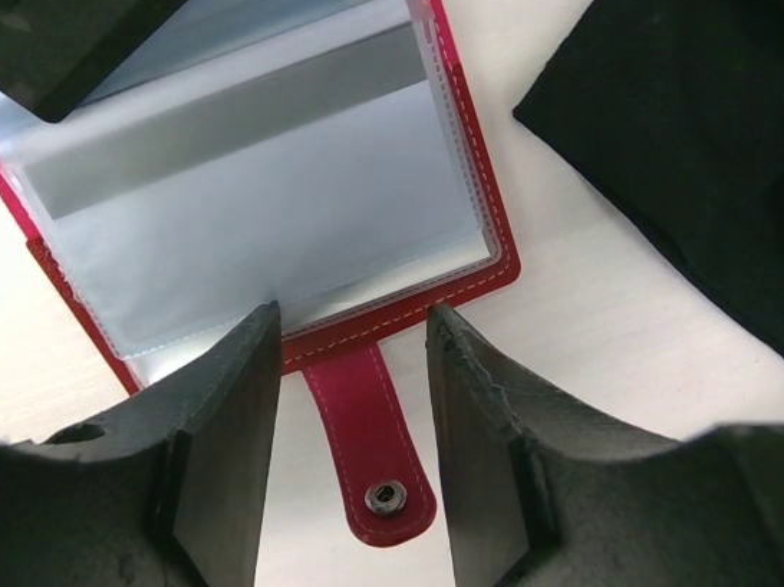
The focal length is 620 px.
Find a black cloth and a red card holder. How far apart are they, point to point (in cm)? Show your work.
Black cloth: pixel (748, 95), depth ≈ 14.7 cm
Red card holder: pixel (389, 243), depth ≈ 14.2 cm
Offset across the image ≈ 9.3 cm
Depth offset = 14.7 - 14.2 = 0.5 cm
Total distance = √(offset across the image² + depth offset²) = √(9.3² + 0.5²) = 9.3 cm
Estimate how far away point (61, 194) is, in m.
0.127
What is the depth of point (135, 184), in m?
0.129
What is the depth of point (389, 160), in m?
0.136
